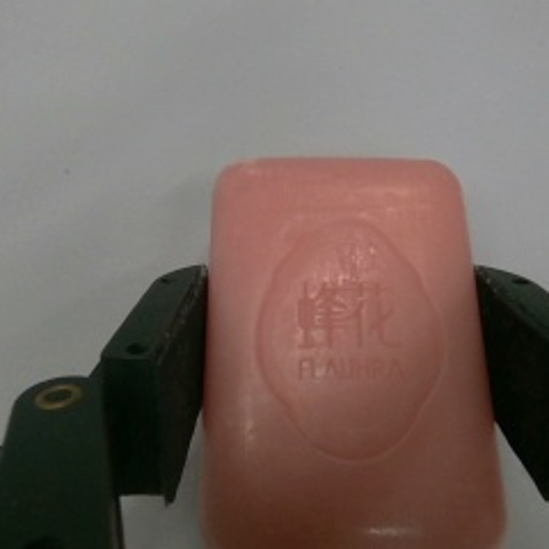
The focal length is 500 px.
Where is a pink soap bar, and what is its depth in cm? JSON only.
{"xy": [351, 456], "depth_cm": 7.7}
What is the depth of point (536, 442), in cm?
7.6
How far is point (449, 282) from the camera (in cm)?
8.6
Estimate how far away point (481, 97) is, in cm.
14.0
